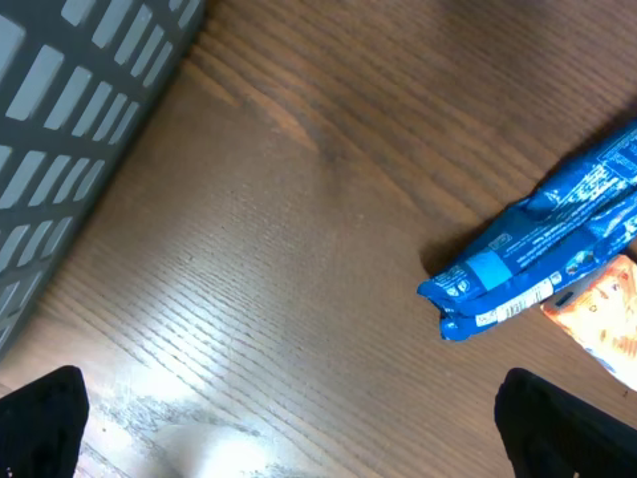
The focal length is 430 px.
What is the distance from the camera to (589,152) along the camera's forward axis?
276mm

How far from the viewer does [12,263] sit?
193mm

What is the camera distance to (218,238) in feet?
0.923

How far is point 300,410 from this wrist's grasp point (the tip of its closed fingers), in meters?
0.213

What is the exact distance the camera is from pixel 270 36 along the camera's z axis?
274mm

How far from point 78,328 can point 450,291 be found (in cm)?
24.3

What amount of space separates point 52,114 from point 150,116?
0.419 ft

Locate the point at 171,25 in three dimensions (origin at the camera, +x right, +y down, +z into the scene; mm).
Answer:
(-73, -106, 208)

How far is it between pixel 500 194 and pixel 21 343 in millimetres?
336

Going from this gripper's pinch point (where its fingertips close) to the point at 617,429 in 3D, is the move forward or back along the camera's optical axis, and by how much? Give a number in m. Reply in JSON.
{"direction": "back", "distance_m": 0.026}

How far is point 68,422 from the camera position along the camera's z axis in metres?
0.090

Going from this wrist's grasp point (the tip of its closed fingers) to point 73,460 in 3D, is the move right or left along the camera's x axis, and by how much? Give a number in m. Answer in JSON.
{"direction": "left", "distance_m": 0.048}

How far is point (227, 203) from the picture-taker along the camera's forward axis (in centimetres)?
28.0

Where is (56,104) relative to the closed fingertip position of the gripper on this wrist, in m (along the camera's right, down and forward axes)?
(-0.088, -0.083, 0.055)

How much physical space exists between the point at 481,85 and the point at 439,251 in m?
0.109

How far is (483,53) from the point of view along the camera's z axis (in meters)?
0.281

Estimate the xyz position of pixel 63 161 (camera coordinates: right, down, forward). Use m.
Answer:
(-0.112, -0.034, 0.181)

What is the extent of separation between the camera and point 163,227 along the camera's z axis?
0.279 meters

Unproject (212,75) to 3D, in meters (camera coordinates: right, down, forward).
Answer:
(-0.069, -0.106, 0.274)

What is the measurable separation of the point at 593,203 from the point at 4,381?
0.401 m

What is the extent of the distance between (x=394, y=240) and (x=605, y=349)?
136 mm

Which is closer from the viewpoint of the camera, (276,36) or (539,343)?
(276,36)

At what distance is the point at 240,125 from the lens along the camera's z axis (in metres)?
0.277
